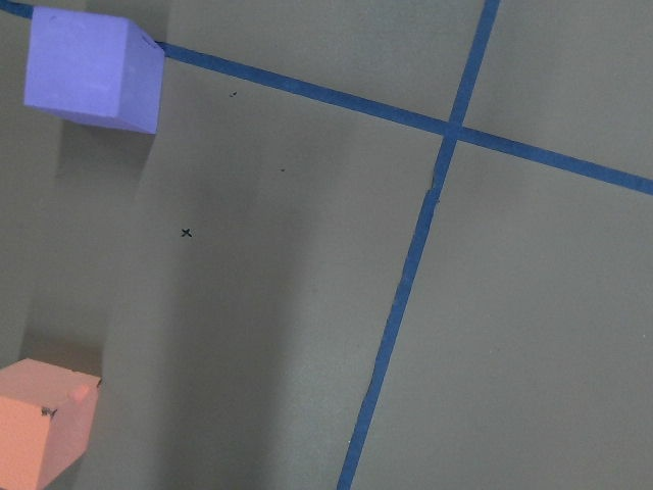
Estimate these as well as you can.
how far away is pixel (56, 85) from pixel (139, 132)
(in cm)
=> Roughly 6.7cm.
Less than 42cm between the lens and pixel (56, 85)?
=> Yep.
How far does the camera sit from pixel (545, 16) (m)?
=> Roughly 0.333m.
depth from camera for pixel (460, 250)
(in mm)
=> Roughly 344mm.
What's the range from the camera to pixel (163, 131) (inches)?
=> Roughly 13.6in.
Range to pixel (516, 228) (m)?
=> Roughly 0.342m.
